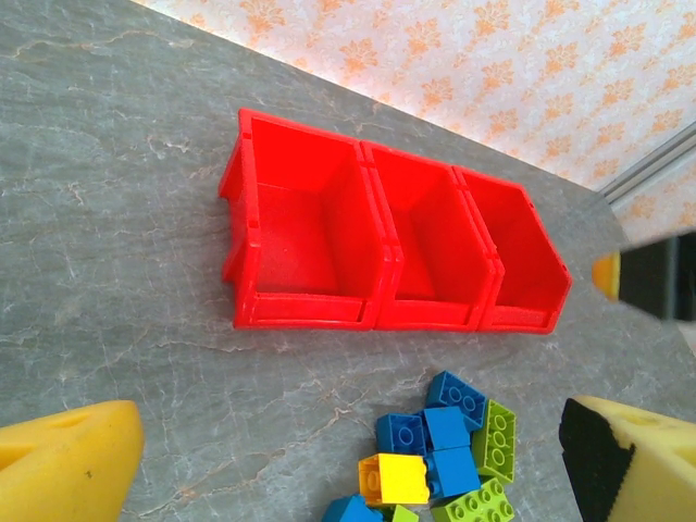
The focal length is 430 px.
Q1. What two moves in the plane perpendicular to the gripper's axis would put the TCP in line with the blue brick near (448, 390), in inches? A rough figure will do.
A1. Right by 3 in, down by 8 in.

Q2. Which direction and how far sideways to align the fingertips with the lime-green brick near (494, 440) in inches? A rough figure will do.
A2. Right by 5 in.

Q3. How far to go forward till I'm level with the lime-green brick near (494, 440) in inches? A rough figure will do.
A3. 8 in.

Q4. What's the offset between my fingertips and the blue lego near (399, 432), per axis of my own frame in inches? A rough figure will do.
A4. Right by 2 in, down by 8 in, forward by 7 in.

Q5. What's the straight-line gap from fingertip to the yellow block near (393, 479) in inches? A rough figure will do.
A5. 9 in.

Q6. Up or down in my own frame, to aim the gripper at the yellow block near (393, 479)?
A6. Down.

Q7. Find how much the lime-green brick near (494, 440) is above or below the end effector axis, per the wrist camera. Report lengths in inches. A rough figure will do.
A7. Down by 9 in.

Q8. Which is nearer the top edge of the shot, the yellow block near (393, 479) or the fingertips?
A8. The fingertips.

